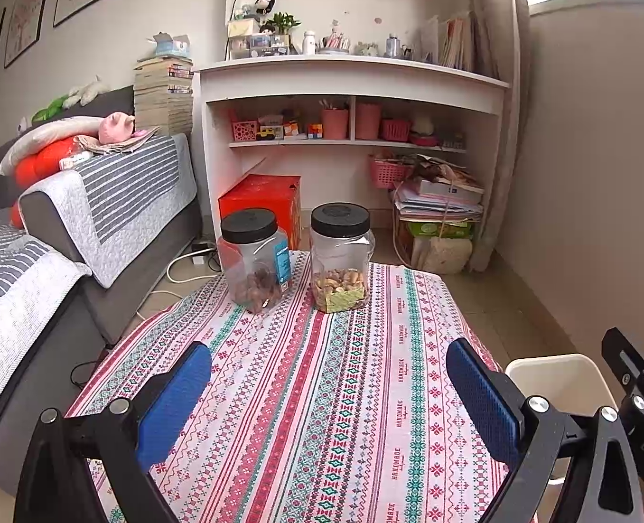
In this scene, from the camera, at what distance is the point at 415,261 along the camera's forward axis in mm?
1092

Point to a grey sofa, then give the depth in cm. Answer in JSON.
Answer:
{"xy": [131, 294], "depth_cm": 79.7}

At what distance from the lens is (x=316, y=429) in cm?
31.9

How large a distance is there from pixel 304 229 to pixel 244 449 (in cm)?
119.5

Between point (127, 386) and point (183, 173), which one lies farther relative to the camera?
point (183, 173)

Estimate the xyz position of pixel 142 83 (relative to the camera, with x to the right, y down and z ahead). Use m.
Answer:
(-0.709, -0.696, 0.825)

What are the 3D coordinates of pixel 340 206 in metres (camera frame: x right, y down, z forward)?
(0.031, -0.093, 0.487)

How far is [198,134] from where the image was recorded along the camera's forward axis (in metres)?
1.157

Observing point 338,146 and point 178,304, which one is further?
point 338,146

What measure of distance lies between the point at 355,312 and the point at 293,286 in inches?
5.43

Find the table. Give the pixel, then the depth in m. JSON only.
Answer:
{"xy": [335, 424], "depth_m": 0.326}

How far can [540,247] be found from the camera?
0.792 m

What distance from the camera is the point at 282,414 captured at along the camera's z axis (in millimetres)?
338

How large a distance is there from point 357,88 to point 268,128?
453 mm

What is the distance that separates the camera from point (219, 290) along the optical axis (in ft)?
1.884

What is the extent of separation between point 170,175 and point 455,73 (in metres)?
1.040

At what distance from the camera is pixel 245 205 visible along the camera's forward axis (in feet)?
3.305

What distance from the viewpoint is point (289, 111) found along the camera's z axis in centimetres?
109.2

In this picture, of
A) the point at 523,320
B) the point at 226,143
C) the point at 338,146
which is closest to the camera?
the point at 523,320
